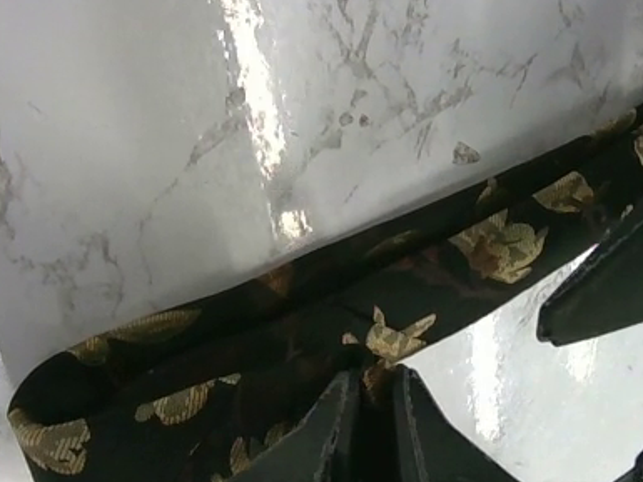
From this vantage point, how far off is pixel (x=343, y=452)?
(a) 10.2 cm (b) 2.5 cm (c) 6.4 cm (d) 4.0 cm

a

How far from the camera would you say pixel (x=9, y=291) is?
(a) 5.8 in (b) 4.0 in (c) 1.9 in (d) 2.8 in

a

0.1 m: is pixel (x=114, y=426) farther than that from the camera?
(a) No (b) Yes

b

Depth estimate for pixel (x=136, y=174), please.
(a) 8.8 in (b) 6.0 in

b

